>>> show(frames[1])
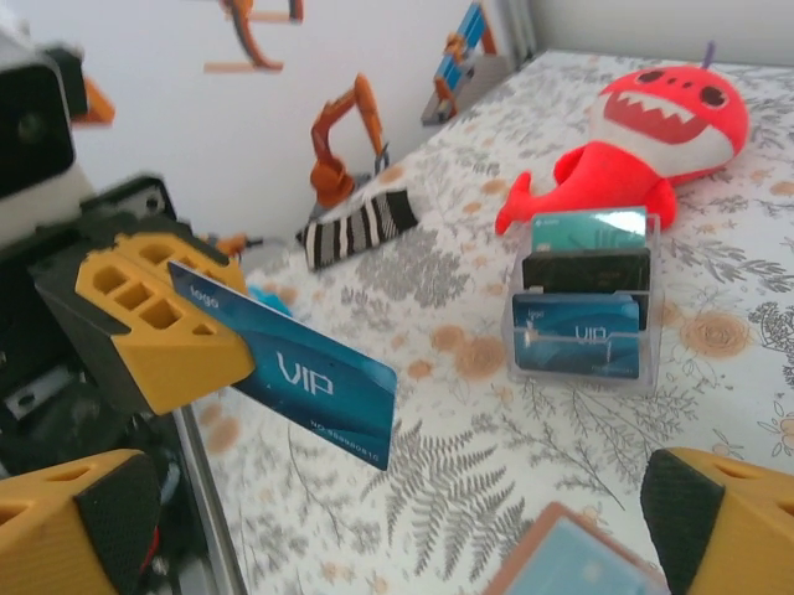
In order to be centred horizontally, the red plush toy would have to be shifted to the left.
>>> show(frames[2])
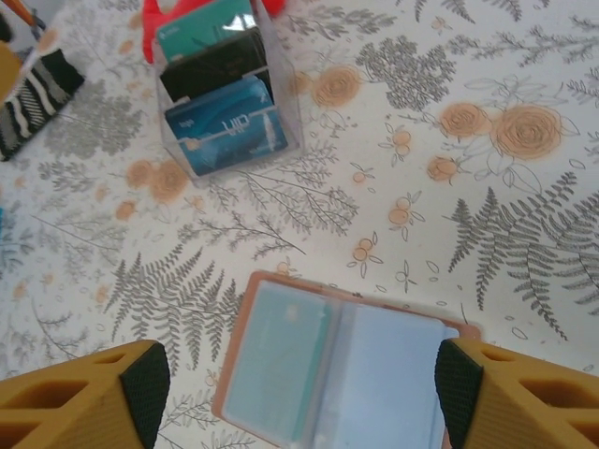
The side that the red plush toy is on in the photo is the left.
